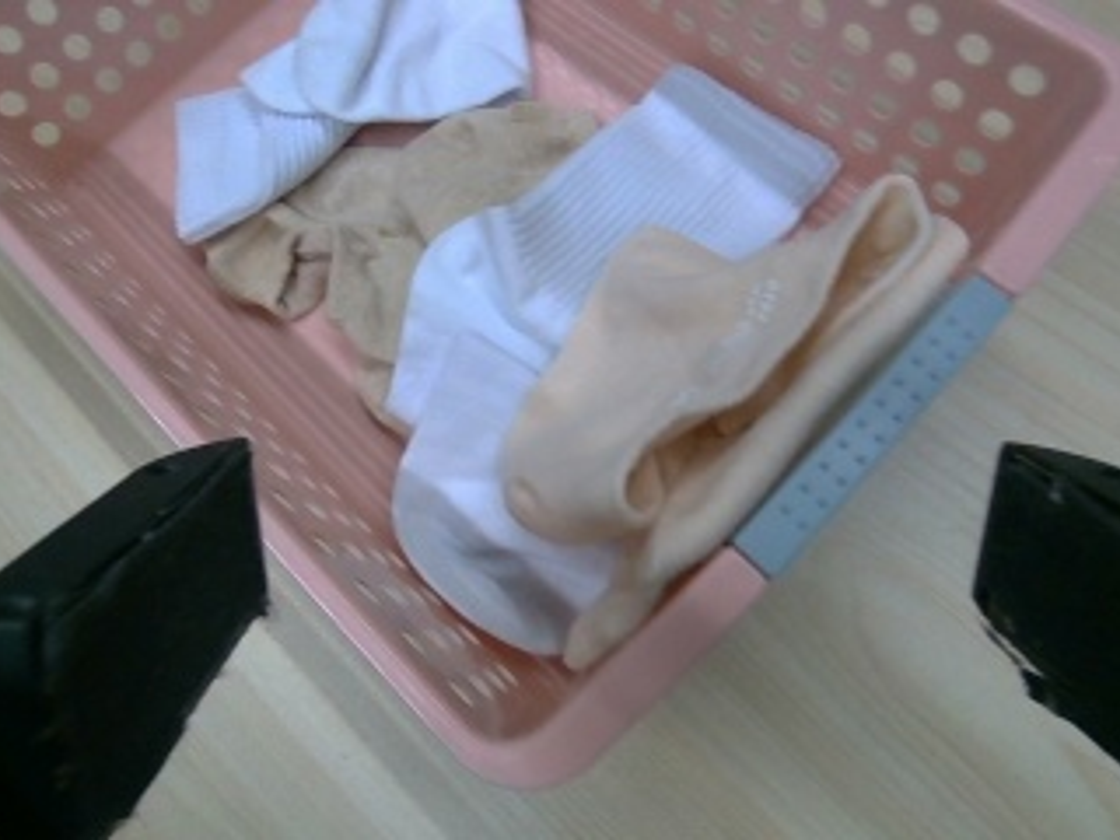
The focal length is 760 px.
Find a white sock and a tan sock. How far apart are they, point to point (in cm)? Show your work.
White sock: at (694, 166), depth ~ 25.3 cm
Tan sock: at (680, 488), depth ~ 15.6 cm
Difference across the image ~ 10.1 cm
Depth difference = 25.3 - 15.6 = 9.7 cm
Distance = sqrt(difference across the image**2 + depth difference**2) = sqrt(10.1**2 + 9.7**2) = 14.0 cm
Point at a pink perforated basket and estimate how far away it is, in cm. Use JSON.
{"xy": [967, 96], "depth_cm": 20.1}
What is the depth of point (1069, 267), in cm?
24.3
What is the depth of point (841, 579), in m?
0.23
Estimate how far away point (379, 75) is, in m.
0.27
